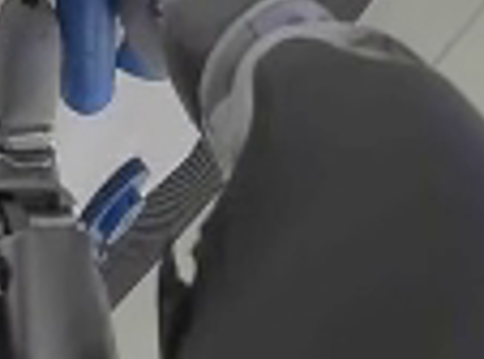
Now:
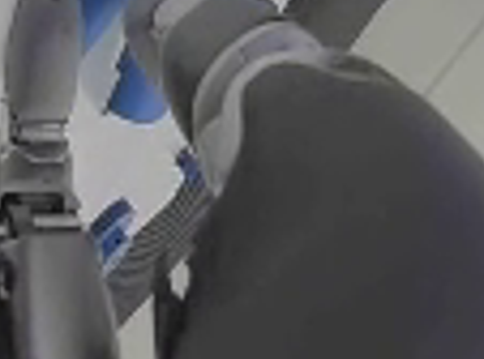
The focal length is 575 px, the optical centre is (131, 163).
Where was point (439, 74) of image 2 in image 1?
[460, 31]
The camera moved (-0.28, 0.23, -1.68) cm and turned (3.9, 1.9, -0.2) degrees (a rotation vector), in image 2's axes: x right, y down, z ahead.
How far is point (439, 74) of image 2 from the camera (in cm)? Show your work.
In image 1: (460, 31)
Lens distortion: too large to triangulate
Depth ≈ 131.9 cm
